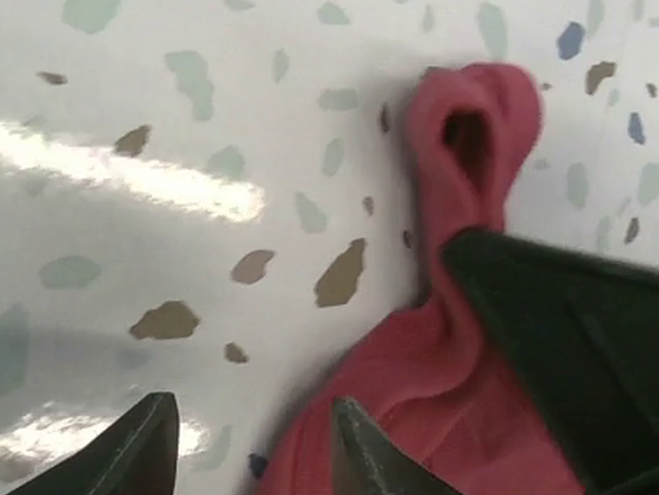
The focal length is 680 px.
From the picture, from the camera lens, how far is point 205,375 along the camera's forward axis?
18.8 cm

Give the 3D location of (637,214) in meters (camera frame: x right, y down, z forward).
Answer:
(0.132, -0.014, 0.301)

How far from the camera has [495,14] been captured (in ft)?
0.772

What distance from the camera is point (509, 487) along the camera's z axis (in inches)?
10.13

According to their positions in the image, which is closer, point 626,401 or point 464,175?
point 626,401

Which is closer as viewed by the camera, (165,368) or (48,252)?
(48,252)

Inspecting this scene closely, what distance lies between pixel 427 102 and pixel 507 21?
68mm

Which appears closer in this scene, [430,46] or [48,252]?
[48,252]

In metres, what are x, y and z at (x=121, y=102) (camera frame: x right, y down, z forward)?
(-0.051, -0.035, 0.165)

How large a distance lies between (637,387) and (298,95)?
4.70 inches

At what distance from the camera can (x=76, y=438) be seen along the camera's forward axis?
6.63 inches

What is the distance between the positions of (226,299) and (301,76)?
0.216 feet

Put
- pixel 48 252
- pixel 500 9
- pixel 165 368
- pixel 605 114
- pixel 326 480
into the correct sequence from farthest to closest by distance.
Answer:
pixel 605 114 > pixel 500 9 > pixel 326 480 > pixel 165 368 > pixel 48 252

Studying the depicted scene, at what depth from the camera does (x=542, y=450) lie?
0.851 feet

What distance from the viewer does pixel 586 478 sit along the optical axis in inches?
7.03

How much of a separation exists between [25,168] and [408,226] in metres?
0.120

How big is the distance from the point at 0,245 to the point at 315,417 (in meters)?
0.105

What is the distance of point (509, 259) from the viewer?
194 millimetres

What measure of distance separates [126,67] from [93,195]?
1.25 inches

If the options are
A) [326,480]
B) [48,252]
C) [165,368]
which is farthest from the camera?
[326,480]

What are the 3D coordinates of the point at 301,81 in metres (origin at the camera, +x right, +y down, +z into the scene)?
(-0.008, -0.046, 0.194)

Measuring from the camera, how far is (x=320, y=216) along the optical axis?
204 mm

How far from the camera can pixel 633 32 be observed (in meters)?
0.281
